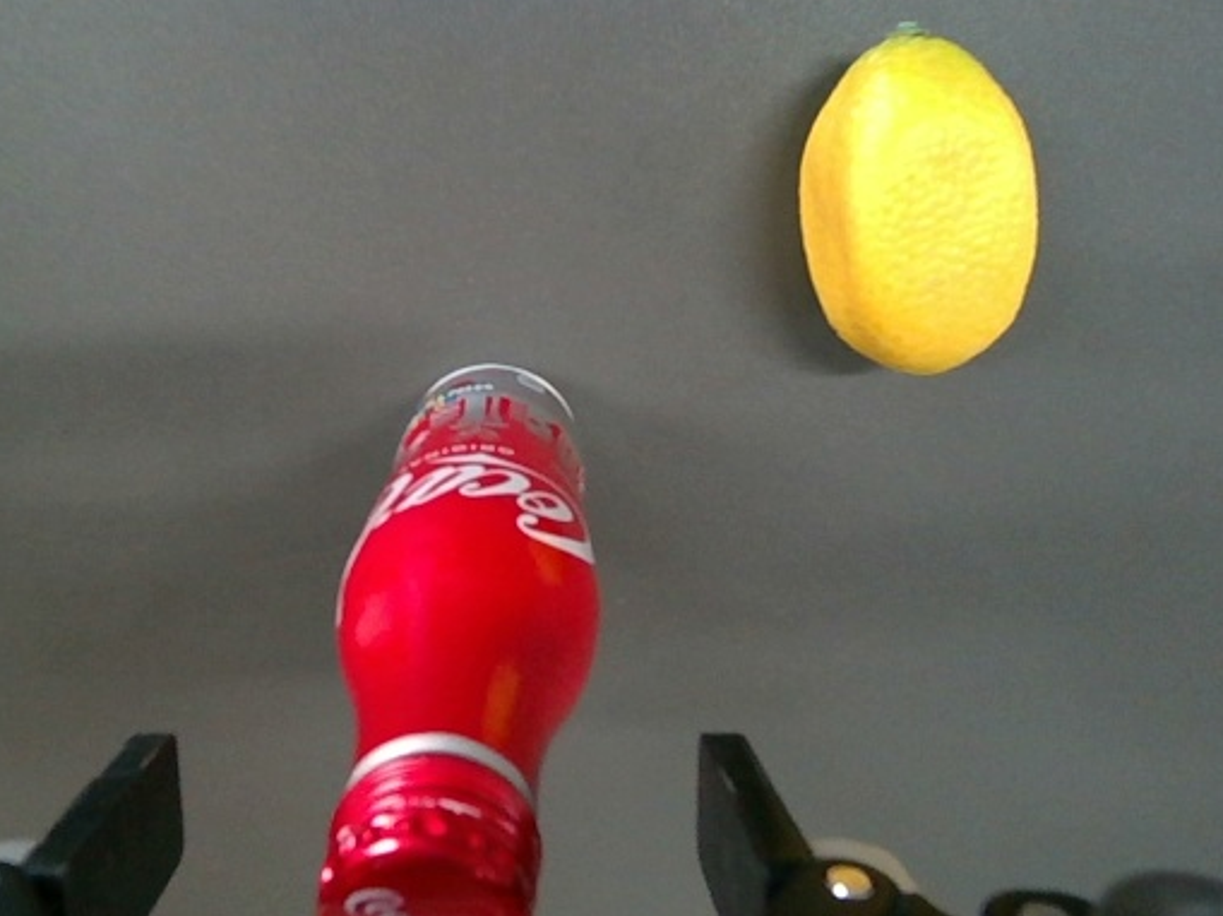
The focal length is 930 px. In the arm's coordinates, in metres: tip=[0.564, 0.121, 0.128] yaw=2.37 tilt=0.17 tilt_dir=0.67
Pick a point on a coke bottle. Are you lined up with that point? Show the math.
Coke bottle: pixel (457, 674)
Going straight down, the gripper lands at: (428, 754)
Offset right in the picture: about 0.006 m
Offset up in the picture: about 0.023 m
Picture right, in the arm's axes = (cos(yaw), sin(yaw)) = (cos(2.37), sin(2.37)) = (-0.717, 0.697)
Picture up, in the arm's axes = (-sin(yaw), cos(yaw)) = (-0.697, -0.717)
Move = offset right * picture right + offset up * picture up = 0.006 * (-0.717, 0.697) + 0.023 * (-0.697, -0.717) = (-0.020, -0.012) m
Target = tip + move = (0.564, 0.121) + (-0.020, -0.012) = (0.544, 0.109) m
Length of the move = sqrt((-0.020)^2 + (-0.012)^2) = 0.023 m
Lined up (within 0.02 m)? 0.023 >= 0.02, so no
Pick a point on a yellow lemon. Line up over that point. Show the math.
Yellow lemon: pixel (916, 200)
Going straight down, the gripper lands at: (428, 754)
Offset right in the picture: about 0.109 m
Offset up in the picture: about 0.084 m
Picture right, in the arm's axes = (cos(yaw), sin(yaw)) = (cos(2.37), sin(2.37)) = (-0.717, 0.697)
Picture up, in the arm's axes = (-sin(yaw), cos(yaw)) = (-0.697, -0.717)
Move = offset right * picture right + offset up * picture up = 0.109 * (-0.717, 0.697) + 0.084 * (-0.697, -0.717) = (-0.137, 0.016) m
Target = tip + move = (0.564, 0.121) + (-0.137, 0.016) = (0.427, 0.137) m
Length of the move = sqrt((-0.137)^2 + 0.016^2) = 0.138 m
Lined up before the move (within 0.02 m)? 0.138 >= 0.02, so no
